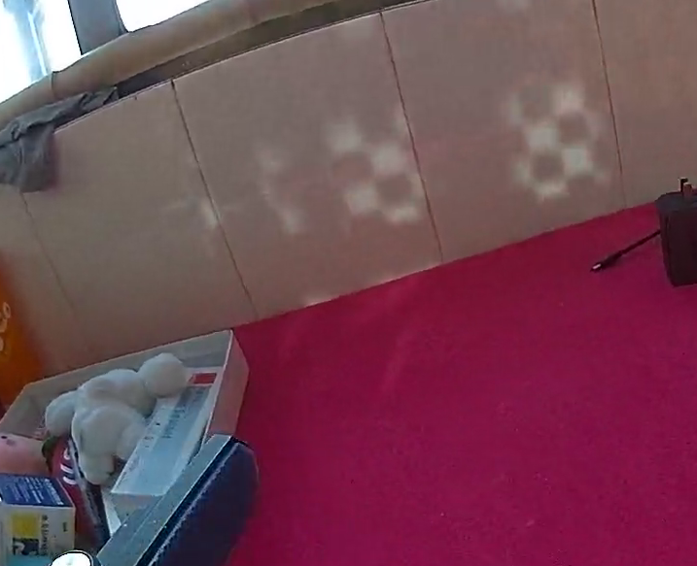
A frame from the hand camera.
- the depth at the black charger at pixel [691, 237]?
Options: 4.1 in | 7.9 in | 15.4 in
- 15.4 in
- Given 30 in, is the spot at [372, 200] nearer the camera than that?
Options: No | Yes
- Yes
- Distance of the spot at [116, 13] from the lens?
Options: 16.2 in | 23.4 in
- 23.4 in
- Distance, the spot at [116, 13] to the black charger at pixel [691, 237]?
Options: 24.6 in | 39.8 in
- 24.6 in
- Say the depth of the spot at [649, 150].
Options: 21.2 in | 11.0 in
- 21.2 in
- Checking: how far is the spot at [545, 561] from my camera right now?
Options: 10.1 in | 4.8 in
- 10.1 in
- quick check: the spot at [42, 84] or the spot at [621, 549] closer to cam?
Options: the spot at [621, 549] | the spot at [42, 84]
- the spot at [621, 549]
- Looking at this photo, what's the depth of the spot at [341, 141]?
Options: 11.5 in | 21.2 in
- 21.2 in
